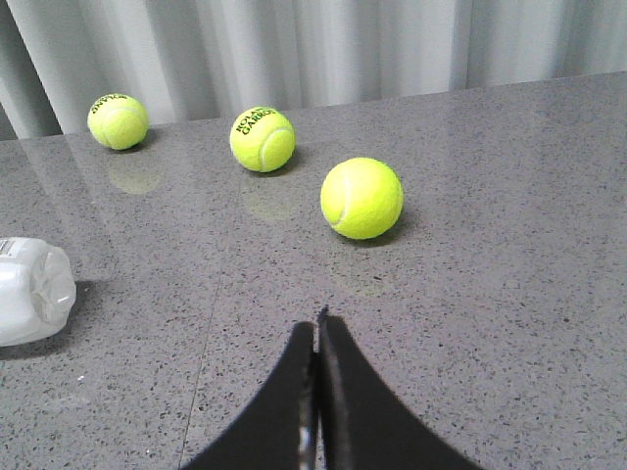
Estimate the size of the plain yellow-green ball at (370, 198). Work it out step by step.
Real span ≈ 6.6 cm
Opposite edges: (320, 198), (404, 198)
Span in pixels = 404 − 320 = 84 px
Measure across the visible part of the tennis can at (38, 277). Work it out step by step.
Real span ≈ 6.9 cm
Opposite edges: (38, 239), (38, 340)
Span in pixels = 340 − 239 = 101 px
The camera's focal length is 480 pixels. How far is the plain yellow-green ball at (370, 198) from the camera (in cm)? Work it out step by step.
Depth = focal length × real span / span in pixels = 480 × 6.6 / 84 = 37.7 cm
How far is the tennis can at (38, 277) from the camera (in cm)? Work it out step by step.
Depth = focal length × real span / span in pixels = 480 × 6.9 / 101 = 32.8 cm
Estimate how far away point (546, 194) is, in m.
0.428
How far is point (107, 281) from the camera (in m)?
0.394
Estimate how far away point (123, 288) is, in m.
0.385
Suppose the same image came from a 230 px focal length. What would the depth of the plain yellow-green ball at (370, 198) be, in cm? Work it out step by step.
Depth = focal length × real span / span in pixels = 230 × 6.6 / 84 = 18.1 cm
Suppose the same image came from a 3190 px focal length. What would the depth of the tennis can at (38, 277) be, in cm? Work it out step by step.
Depth = focal length × real span / span in pixels = 3190 × 6.9 / 101 = 217.9 cm
